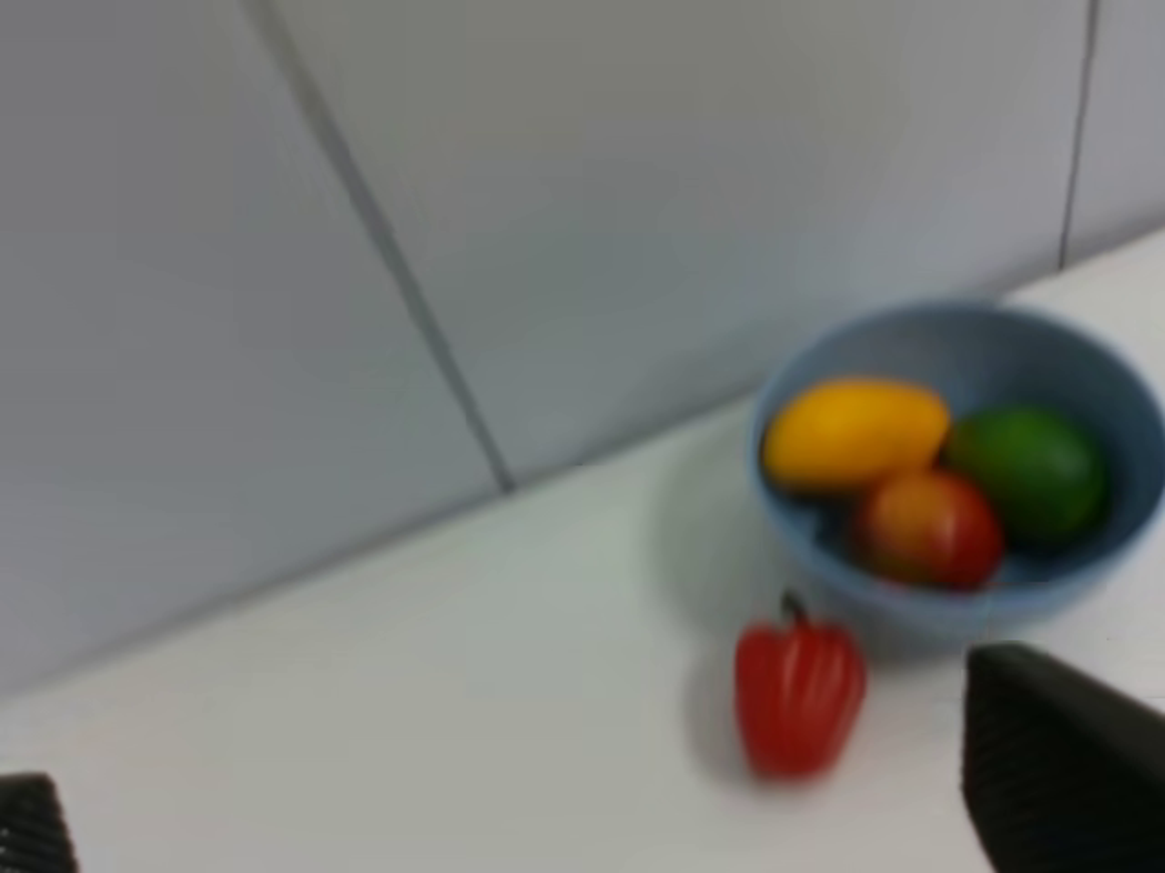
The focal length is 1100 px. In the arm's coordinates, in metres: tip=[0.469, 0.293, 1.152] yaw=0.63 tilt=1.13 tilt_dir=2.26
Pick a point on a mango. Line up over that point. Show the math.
Mango: pixel (847, 435)
Going straight down, the gripper lands: below the picture
Gap right in the picture ≈ 0.082 m
Gap up in the picture ≈ 0.288 m
Picture right, in the arm's axes = (cos(yaw), sin(yaw)) = (cos(0.63), sin(0.63)) = (0.808, 0.589)
Picture up, in the arm's axes = (-sin(yaw), cos(yaw)) = (-0.589, 0.808)
Move = gap right × picture right + gap up × picture up = 0.082 × (0.808, 0.589) + 0.288 × (-0.589, 0.808) = (-0.103, 0.281) m
New position = tip + move = (0.469, 0.293) + (-0.103, 0.281) = (0.366, 0.574) m
Distance to move = √((-0.103)² + 0.281²) = 0.299 m
Lined up before the move (within 0.02 m)? 0.299 ≥ 0.02, so no
